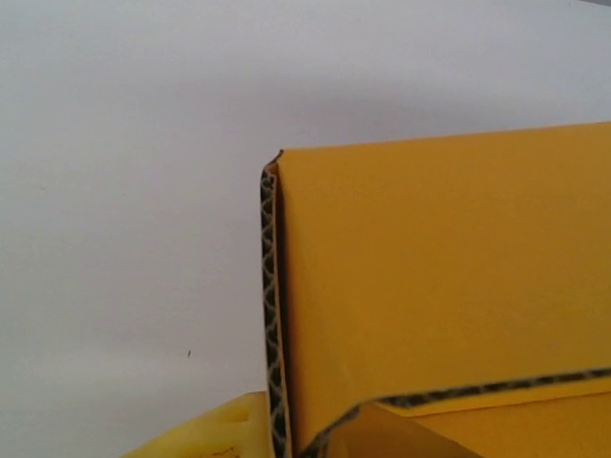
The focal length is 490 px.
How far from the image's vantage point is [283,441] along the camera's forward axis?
0.231ft

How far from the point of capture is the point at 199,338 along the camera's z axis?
24.4 centimetres

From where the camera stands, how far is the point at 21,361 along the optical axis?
21.5 cm

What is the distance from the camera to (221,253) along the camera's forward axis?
0.269 metres

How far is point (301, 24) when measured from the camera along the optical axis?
0.371m

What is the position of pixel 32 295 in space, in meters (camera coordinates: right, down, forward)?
(-0.135, 0.033, 0.230)

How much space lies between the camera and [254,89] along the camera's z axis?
0.329m

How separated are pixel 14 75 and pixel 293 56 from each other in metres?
0.184

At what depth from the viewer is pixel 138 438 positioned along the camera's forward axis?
0.708ft

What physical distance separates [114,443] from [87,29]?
25.8 cm

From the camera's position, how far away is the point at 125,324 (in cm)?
23.7

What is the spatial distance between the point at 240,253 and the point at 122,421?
0.105 m

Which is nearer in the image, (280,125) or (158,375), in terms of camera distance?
(158,375)

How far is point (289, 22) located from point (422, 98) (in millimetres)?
116

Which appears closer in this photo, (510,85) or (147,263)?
(147,263)

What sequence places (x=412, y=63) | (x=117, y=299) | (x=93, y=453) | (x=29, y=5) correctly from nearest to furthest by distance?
(x=93, y=453), (x=117, y=299), (x=29, y=5), (x=412, y=63)

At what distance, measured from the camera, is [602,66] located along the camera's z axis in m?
0.457

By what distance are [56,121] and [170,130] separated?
0.066 metres

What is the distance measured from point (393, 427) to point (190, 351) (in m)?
0.184

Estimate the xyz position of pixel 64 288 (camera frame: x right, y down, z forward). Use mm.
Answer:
(-122, 30, 236)

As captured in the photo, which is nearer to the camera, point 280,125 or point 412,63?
point 280,125

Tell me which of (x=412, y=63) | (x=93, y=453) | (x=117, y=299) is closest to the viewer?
(x=93, y=453)

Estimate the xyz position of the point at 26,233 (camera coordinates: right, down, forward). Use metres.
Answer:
(-0.145, 0.002, 0.242)
